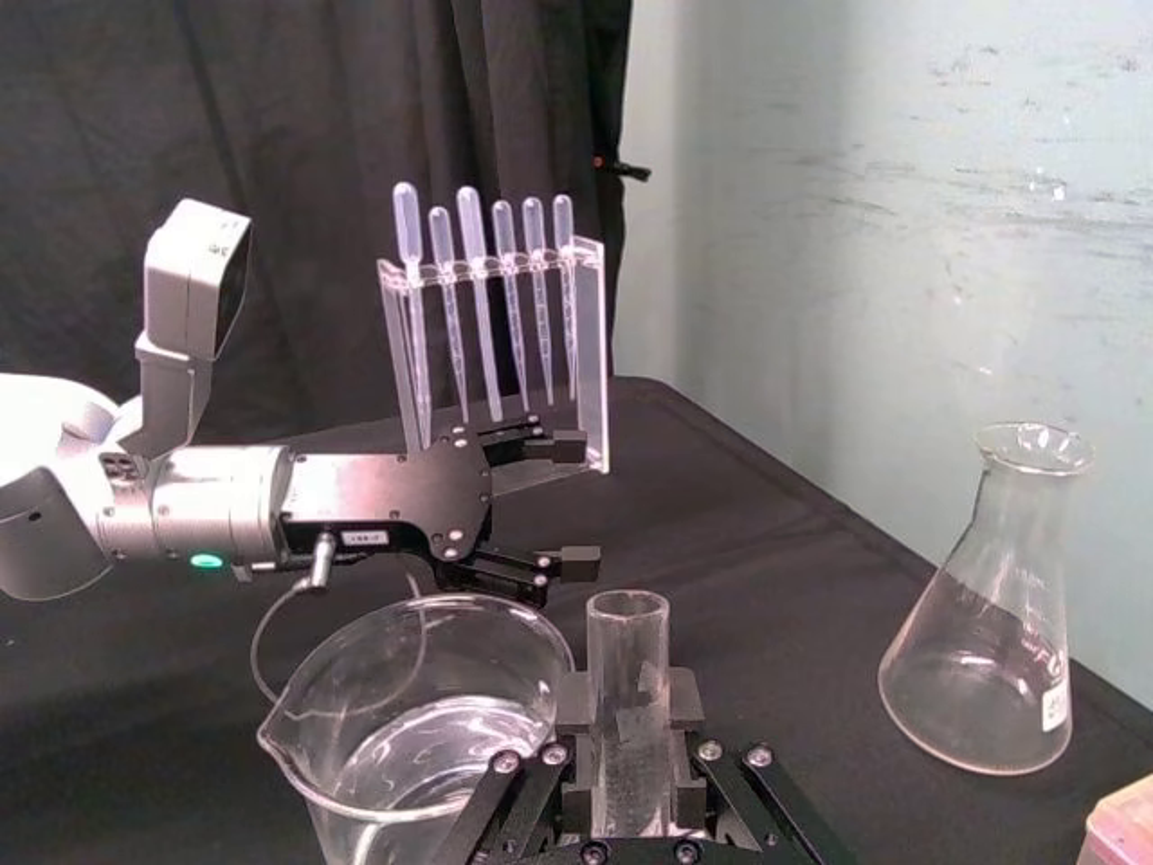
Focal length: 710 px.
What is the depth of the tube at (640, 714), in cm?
14.6
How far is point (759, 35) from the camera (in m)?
0.949
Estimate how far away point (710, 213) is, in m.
1.150
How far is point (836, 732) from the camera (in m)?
0.350
